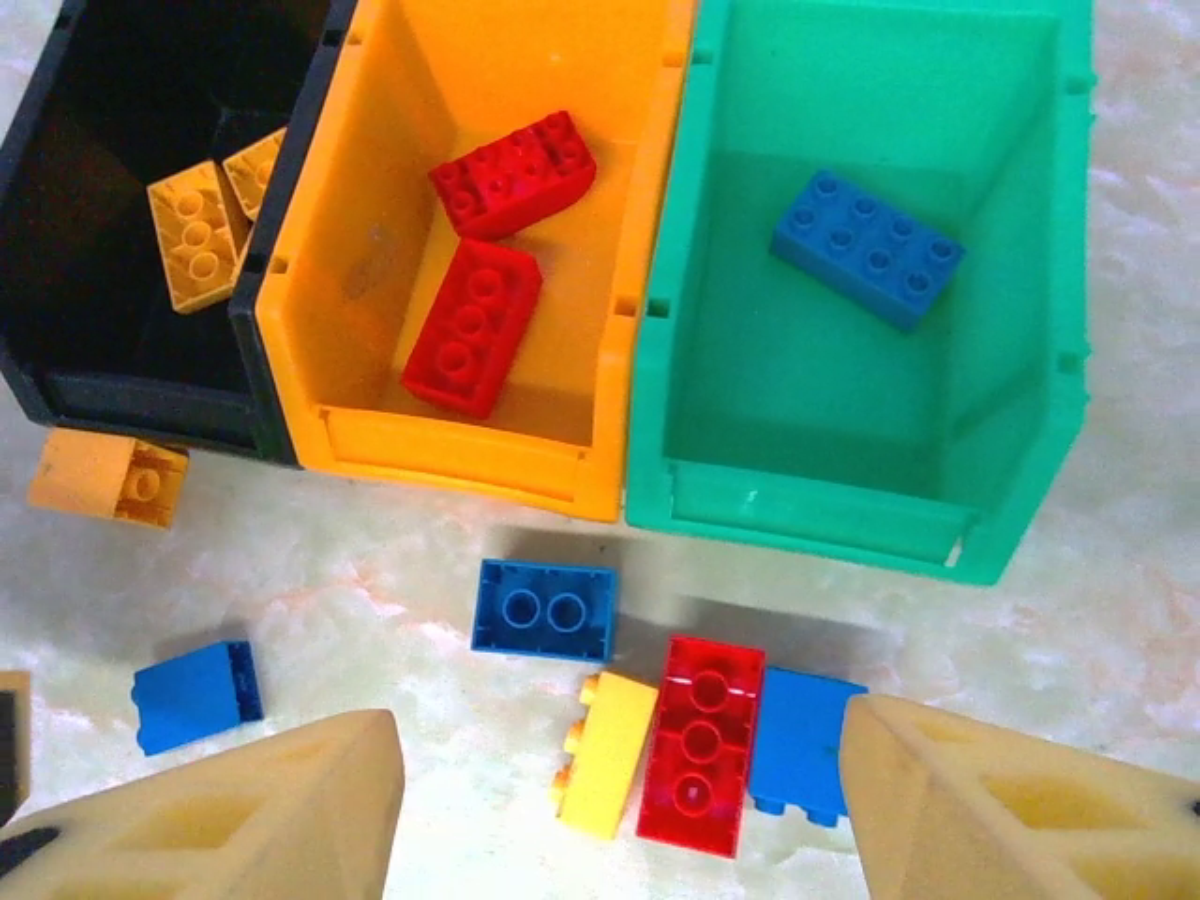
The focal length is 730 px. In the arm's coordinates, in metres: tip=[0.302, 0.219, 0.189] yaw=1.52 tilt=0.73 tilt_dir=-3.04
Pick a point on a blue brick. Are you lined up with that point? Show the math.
Blue brick: at (535, 610)
Going straight down, the gripper lands at: (683, 693)
Gap right in the picture ≈ -0.051 m
Gap up in the picture ≈ 0.028 m
Picture right, in the arm's axes = (cos(yaw), sin(yaw)) = (cos(1.52), sin(1.52)) = (0.051, 0.999)
Picture up, in the arm's axes = (-sin(yaw), cos(yaw)) = (-0.999, 0.051)
Move = gap right · picture right + gap up · picture up = -0.051 · (0.051, 0.999) + 0.028 · (-0.999, 0.051) = (-0.031, -0.050) m
New position = tip + move = (0.302, 0.219) + (-0.031, -0.050) = (0.271, 0.169) m
Length of the move = √((-0.031)² + (-0.050)²) = 0.059 m
Lined up (within 0.02 m)? 0.059 ≥ 0.02, so no
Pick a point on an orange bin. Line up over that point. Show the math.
Orange bin: at (435, 79)
Going straight down, the gripper lands at: (683, 693)
Gap right in the picture ≈ -0.086 m
Gap up in the picture ≈ 0.241 m
Picture right, in the arm's axes = (cos(yaw), sin(yaw)) = (cos(1.52), sin(1.52)) = (0.051, 0.999)
Picture up, in the arm's axes = (-sin(yaw), cos(yaw)) = (-0.999, 0.051)
Move = gap right · picture right + gap up · picture up = -0.086 · (0.051, 0.999) + 0.241 · (-0.999, 0.051) = (-0.245, -0.074) m
New position = tip + move = (0.302, 0.219) + (-0.245, -0.074) = (0.057, 0.145) m
Length of the move = √((-0.245)² + (-0.074)²) = 0.256 m
Lined up already (within 0.02 m)? 0.256 ≥ 0.02, so no
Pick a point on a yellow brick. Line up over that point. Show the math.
Yellow brick: at (606, 741)
Going straight down, the gripper lands at: (683, 693)
Gap right in the picture ≈ -0.024 m
Gap up in the picture ≈ -0.014 m
Picture right, in the arm's axes = (cos(yaw), sin(yaw)) = (cos(1.52), sin(1.52)) = (0.051, 0.999)
Picture up, in the arm's axes = (-sin(yaw), cos(yaw)) = (-0.999, 0.051)
Move = gap right · picture right + gap up · picture up = -0.024 · (0.051, 0.999) + (-0.014) · (-0.999, 0.051) = (0.013, -0.025) m
New position = tip + move = (0.302, 0.219) + (0.013, -0.025) = (0.315, 0.194) m
Length of the move = √(0.013² + (-0.025)²) = 0.028 m
Lined up already (within 0.02 m)? 0.028 ≥ 0.02, so no
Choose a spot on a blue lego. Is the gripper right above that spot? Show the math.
Blue lego: at (844, 235)
Going straight down, the gripper lands at: (683, 693)
Gap right in the picture ≈ 0.069 m
Gap up in the picture ≈ 0.160 m
Picture right, in the arm's axes = (cos(yaw), sin(yaw)) = (cos(1.52), sin(1.52)) = (0.051, 0.999)
Picture up, in the arm's axes = (-sin(yaw), cos(yaw)) = (-0.999, 0.051)
Move = gap right · picture right + gap up · picture up = 0.069 · (0.051, 0.999) + 0.160 · (-0.999, 0.051) = (-0.156, 0.077) m
New position = tip + move = (0.302, 0.219) + (-0.156, 0.077) = (0.146, 0.296) m
Length of the move = √((-0.156)² + 0.077²) = 0.174 m
Lined up (within 0.02 m)? 0.174 ≥ 0.02, so no
